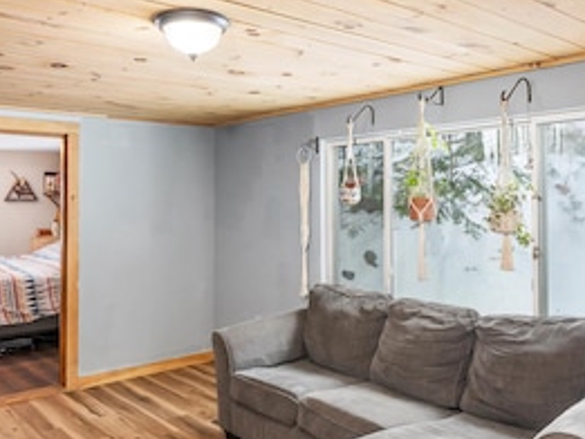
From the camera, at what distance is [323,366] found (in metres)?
3.78

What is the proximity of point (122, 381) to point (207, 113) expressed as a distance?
7.46 ft

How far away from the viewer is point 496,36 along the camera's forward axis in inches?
102

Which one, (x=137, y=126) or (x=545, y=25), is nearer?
(x=545, y=25)

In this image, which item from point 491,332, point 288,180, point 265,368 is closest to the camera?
point 491,332

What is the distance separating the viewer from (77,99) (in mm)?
4035

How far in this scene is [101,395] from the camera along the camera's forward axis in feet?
15.0

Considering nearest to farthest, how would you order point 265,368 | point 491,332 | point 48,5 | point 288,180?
1. point 48,5
2. point 491,332
3. point 265,368
4. point 288,180

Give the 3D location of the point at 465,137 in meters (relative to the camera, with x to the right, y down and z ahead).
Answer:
(1.04, -0.51, 3.67)

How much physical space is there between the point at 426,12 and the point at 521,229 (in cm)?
141

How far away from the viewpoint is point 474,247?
3.61 meters

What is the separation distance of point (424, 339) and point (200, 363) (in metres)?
2.74

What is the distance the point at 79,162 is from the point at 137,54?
2.13 meters

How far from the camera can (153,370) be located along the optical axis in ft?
16.8

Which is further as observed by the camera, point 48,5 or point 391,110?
point 391,110

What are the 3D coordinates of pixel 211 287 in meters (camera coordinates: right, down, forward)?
(-0.75, 0.62, 5.56)

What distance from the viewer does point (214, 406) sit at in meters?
4.32

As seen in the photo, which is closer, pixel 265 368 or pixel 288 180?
pixel 265 368

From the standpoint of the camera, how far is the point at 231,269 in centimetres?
538

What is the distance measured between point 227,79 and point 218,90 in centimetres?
37

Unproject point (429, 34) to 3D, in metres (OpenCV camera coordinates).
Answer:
(0.58, -0.79, 2.55)

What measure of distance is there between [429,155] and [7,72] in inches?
95.9

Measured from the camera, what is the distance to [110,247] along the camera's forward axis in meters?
4.89
